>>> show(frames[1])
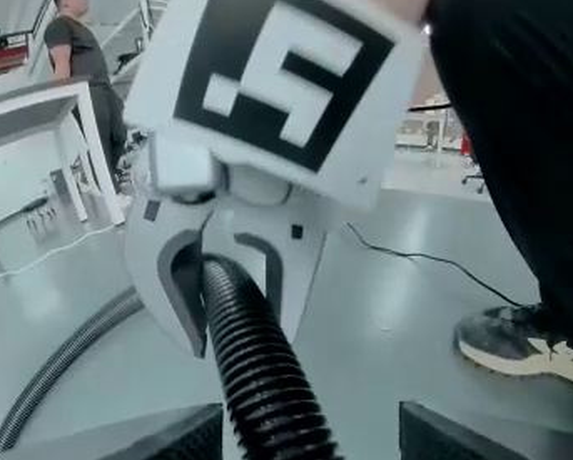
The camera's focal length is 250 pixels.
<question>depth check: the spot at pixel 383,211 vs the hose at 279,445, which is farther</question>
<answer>The spot at pixel 383,211</answer>
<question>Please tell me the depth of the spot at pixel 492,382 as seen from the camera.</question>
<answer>257 millimetres</answer>
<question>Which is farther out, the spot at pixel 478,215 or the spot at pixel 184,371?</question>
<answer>The spot at pixel 478,215</answer>
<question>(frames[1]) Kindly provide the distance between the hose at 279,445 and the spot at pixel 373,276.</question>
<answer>544 millimetres</answer>
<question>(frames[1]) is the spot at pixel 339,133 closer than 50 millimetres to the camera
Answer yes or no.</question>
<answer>No</answer>
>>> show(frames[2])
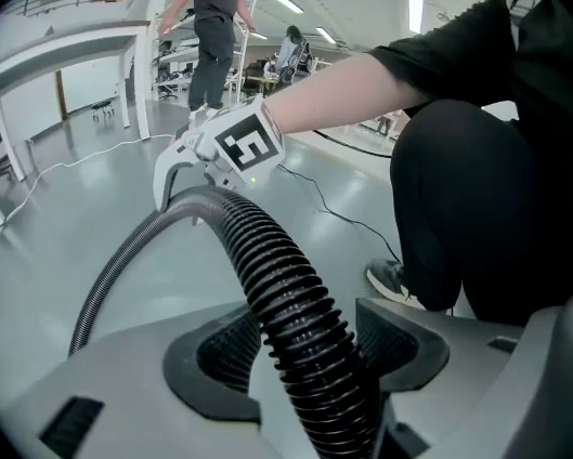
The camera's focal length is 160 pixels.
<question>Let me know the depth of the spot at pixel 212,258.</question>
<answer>439 millimetres</answer>
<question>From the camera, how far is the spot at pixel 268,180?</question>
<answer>728 millimetres</answer>
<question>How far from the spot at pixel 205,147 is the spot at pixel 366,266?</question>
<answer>523 millimetres</answer>
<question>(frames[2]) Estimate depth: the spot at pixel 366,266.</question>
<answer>487 millimetres</answer>
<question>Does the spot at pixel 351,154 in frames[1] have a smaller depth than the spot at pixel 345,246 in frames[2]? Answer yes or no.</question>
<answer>Yes</answer>
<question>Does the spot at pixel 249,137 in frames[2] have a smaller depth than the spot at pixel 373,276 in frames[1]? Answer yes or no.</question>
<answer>Yes</answer>
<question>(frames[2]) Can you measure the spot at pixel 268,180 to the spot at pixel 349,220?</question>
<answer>403 millimetres</answer>
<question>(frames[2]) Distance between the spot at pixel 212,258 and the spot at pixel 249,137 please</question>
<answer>366 millimetres</answer>
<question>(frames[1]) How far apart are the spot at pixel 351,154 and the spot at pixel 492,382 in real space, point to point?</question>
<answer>407 millimetres</answer>
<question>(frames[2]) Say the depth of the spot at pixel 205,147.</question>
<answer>171 millimetres</answer>
